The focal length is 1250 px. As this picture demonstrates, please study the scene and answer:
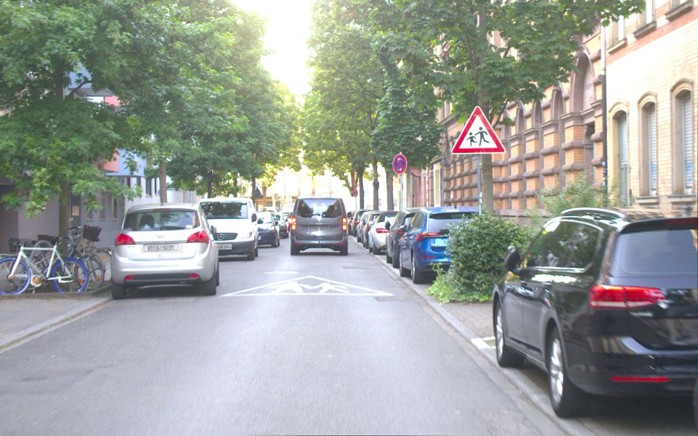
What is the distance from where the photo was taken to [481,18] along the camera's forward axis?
18.8m

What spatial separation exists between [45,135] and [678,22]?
11627mm

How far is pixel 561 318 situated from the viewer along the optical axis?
25.8 feet

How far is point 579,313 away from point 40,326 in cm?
1048

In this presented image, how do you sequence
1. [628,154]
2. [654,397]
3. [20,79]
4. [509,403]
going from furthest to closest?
[628,154] → [20,79] → [509,403] → [654,397]

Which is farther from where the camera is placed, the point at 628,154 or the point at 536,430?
the point at 628,154

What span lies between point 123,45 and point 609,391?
16.3 meters

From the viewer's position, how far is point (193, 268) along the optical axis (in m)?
20.8

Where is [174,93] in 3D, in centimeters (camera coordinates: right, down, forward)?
(-314, -218, 2268)

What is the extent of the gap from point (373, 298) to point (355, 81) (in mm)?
29669

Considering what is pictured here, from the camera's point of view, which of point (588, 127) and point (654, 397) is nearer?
point (654, 397)

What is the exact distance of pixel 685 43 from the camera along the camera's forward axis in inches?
896

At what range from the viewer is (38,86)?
22216mm

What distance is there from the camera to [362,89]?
54.4 meters

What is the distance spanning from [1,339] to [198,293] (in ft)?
25.9

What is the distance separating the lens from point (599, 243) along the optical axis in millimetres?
8828

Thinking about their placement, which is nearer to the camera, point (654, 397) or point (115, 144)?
point (654, 397)

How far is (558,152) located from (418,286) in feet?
40.4

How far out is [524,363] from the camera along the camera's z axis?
11.2m

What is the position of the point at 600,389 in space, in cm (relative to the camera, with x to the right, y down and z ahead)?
(157, 108, 770)

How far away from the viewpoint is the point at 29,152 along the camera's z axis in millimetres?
20769

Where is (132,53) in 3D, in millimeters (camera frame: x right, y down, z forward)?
(-3821, -2829, 22199)

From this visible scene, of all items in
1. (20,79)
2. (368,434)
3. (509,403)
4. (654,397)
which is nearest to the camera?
(654,397)
